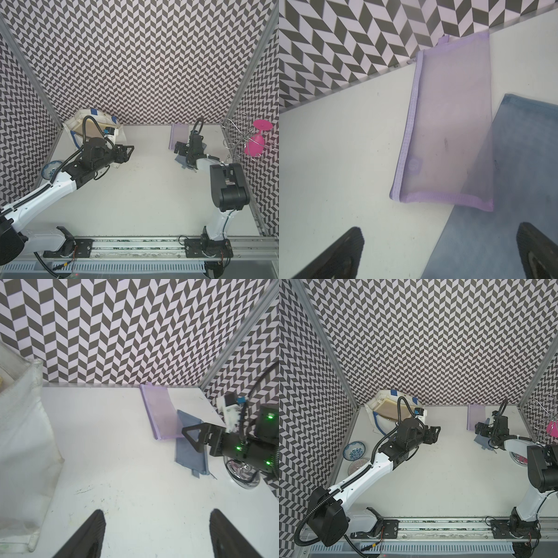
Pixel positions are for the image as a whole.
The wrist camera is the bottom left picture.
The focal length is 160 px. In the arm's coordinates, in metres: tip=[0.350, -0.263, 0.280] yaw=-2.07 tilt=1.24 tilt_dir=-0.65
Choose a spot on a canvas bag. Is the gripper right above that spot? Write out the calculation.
Canvas bag: at (10, 436)
Going straight down, the gripper lands at: (83, 552)
Gap right in the picture ≈ -0.111 m
Gap up in the picture ≈ 0.066 m
Picture right, in the arm's axes = (cos(yaw), sin(yaw)) = (cos(-2.07), sin(-2.07)) = (-0.479, -0.878)
Picture up, in the arm's axes = (-sin(yaw), cos(yaw)) = (0.878, -0.479)
Move = gap right · picture right + gap up · picture up = -0.111 · (-0.479, -0.878) + 0.066 · (0.878, -0.479) = (0.111, 0.066) m
Target = tip + move = (0.350, -0.263) + (0.111, 0.066) = (0.461, -0.197) m
Distance to move = √(0.111² + 0.066²) = 0.129 m
Lined up (within 0.02 m)? 0.129 ≥ 0.02, so no
